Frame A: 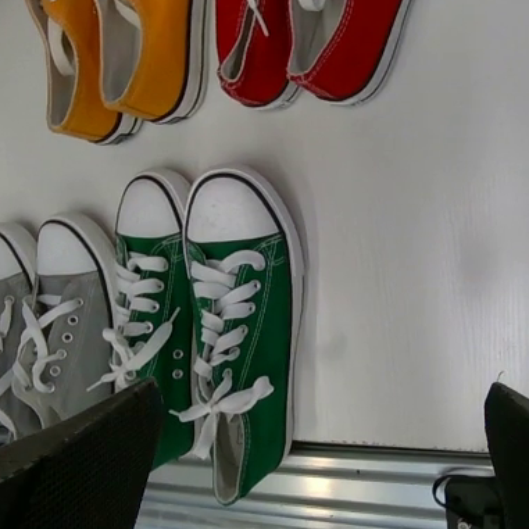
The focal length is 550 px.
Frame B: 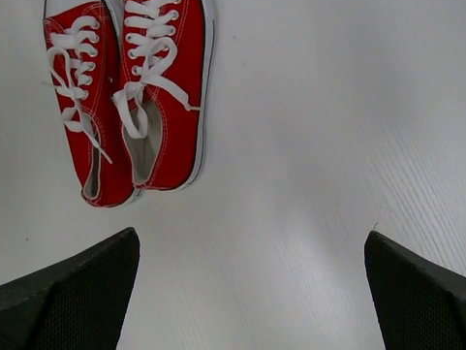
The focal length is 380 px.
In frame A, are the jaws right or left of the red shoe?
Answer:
left
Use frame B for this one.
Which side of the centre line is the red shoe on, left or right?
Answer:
left
